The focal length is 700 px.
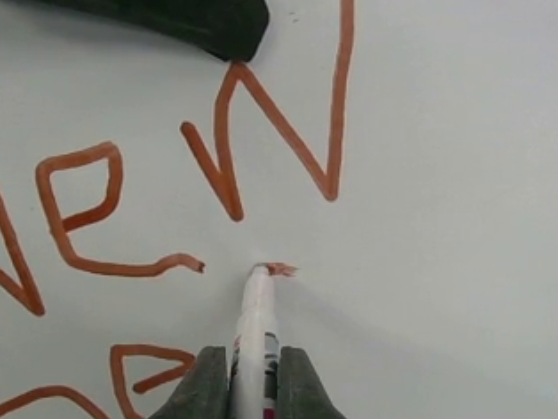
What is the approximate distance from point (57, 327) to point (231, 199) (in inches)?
2.31

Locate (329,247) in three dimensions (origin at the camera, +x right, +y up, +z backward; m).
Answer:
(0.014, -0.011, -0.190)

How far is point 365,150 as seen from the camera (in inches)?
7.19

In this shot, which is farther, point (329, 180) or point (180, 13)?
point (329, 180)

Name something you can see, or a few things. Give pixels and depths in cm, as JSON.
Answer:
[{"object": "marker", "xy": [251, 309], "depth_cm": 16.2}]

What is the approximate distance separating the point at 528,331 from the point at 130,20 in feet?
0.471

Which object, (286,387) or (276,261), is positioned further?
(276,261)

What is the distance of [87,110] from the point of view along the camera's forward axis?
16.9 cm

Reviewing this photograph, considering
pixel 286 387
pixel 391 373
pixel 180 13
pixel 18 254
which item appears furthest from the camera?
pixel 391 373

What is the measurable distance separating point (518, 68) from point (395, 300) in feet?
0.231

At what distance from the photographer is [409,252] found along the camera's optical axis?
0.194 metres

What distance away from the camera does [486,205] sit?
7.58 inches

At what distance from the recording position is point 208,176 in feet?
0.587

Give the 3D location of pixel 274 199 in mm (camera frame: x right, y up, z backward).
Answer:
(-1, 2, -184)

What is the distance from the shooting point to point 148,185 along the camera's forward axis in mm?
177

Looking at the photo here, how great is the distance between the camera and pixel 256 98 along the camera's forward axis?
17.4cm

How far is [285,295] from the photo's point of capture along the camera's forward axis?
0.193 metres

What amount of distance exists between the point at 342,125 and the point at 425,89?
0.023 metres
